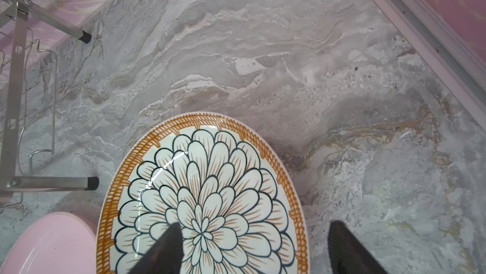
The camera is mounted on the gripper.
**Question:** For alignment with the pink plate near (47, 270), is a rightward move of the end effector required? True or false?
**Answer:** False.

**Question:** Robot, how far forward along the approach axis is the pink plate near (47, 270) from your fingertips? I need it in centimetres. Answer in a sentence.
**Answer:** Moving straight along its axis, the tool tip reaches the level of the pink plate near (47, 270) after 10.1cm.

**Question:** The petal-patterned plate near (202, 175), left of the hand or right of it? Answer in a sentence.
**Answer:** Compared with the jaws, the petal-patterned plate near (202, 175) is off to the left.

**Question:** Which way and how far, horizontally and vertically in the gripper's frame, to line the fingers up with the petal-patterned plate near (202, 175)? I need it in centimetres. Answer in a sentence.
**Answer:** Aligning the claw with the petal-patterned plate near (202, 175) in the gripper's own frame takes 5.2cm to the left and 7.0cm down.

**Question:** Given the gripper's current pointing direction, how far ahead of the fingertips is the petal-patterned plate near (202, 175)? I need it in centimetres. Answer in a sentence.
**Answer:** For the fingertips to be even with the petal-patterned plate near (202, 175), the arm must advance 11.2cm.

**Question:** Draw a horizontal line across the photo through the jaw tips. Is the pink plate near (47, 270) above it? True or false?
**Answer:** False.

